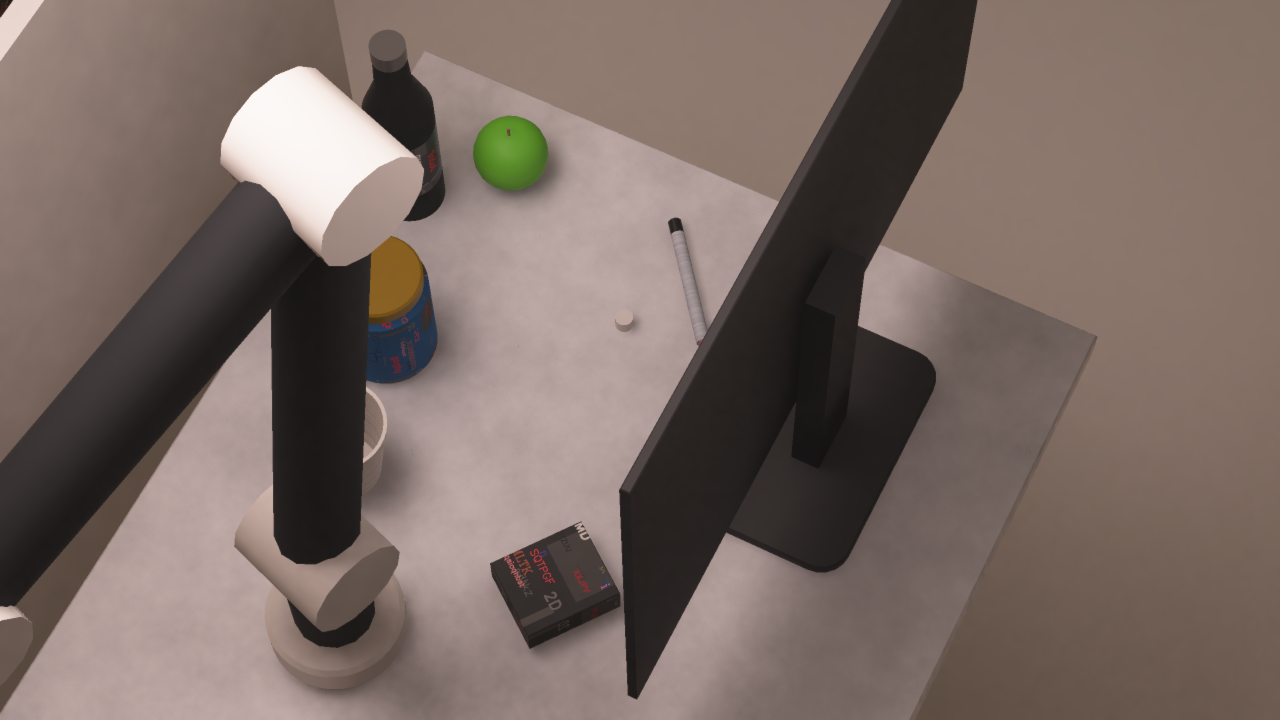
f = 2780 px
checking depth order, the spot at (x=561, y=598) or the spot at (x=1042, y=162) nearer the camera? -> The spot at (x=561, y=598)
Give me the direct distance from the bottle at (x=406, y=115) to the spot at (x=1042, y=162). -> 1.22 metres
Not the pixel distance, the real one: how far is the cap at (x=624, y=320) from the marker at (x=688, y=279)? -> 0.07 metres
Give the 3D distance separating the box at (x=555, y=584) and the spot at (x=74, y=383). -> 0.60 metres
Report the depth value at the bottle at (x=406, y=115). -> 2.29 metres
